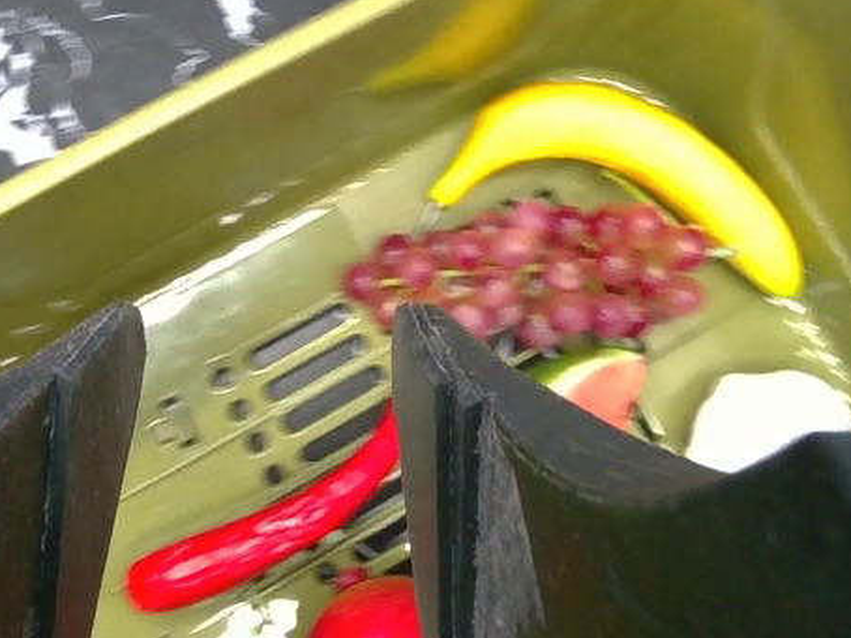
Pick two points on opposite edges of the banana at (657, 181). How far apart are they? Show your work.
Actual size ≈ 13.5 cm
Opposite edges: (470, 132), (781, 214)
Size in the image = √((781 − 470)² + (214 − 132)²) = 322 px
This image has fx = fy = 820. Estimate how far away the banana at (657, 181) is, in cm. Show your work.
Distance from the camera = focal length × actual size / size in the image = 820 × 13.5 / 322 = 34.4 cm
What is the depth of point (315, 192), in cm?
36.6
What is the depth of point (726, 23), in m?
0.316
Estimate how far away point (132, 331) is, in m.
0.144
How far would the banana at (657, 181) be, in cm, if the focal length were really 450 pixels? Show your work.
Distance from the camera = focal length × actual size / size in the image = 450 × 13.5 / 322 = 18.9 cm
